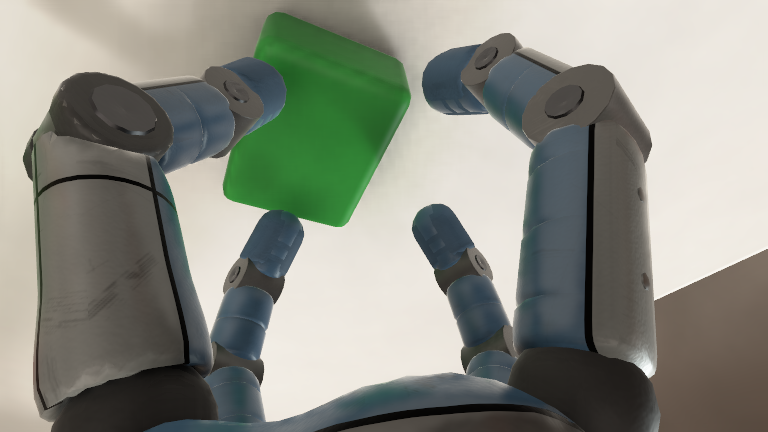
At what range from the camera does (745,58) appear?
158 mm

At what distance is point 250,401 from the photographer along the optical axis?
10.2 centimetres

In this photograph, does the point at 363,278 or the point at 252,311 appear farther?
the point at 363,278

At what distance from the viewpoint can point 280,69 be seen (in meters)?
0.12

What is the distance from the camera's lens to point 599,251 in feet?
0.17

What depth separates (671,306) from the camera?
883 millimetres

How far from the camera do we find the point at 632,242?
0.171ft

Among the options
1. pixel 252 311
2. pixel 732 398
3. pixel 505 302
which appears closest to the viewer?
pixel 252 311

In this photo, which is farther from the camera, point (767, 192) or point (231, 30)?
point (767, 192)

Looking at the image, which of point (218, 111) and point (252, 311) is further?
point (252, 311)

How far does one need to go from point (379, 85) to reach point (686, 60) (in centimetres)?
11.8

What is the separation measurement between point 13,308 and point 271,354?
0.14 meters

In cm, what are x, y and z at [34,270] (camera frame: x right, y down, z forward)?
(-16.9, 2.6, 20.7)

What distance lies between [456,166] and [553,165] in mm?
124

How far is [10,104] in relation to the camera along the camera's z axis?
0.489ft

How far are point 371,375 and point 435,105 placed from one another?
24.8cm

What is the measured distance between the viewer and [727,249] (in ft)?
0.78

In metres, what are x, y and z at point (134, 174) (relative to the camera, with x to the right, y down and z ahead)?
(-0.032, -0.005, 0.056)

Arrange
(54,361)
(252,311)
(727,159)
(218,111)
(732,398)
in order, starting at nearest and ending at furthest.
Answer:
(54,361), (218,111), (252,311), (727,159), (732,398)

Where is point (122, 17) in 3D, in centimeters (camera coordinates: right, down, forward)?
(-8.1, -6.2, 13.3)

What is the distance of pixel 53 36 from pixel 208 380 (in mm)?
118

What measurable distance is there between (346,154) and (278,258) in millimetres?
40

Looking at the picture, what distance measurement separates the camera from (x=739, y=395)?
2.430 ft
